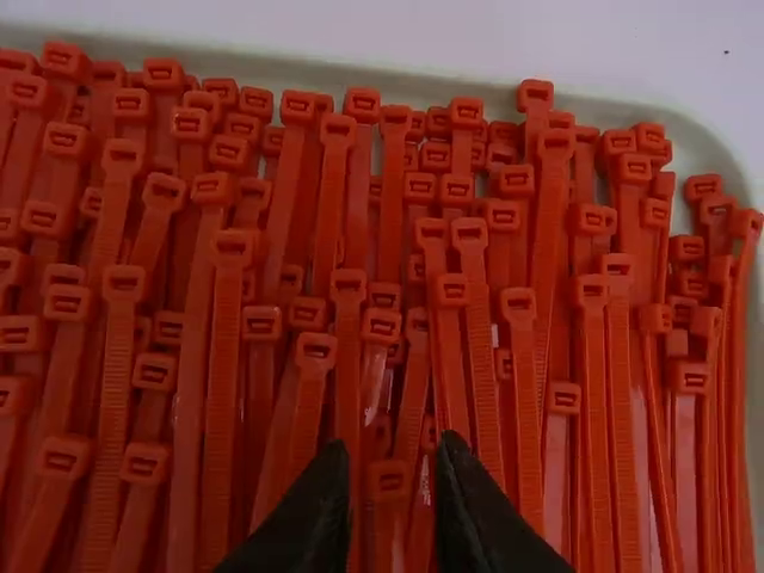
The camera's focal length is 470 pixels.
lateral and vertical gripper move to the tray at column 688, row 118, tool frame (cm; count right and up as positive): [9.1, 5.8]
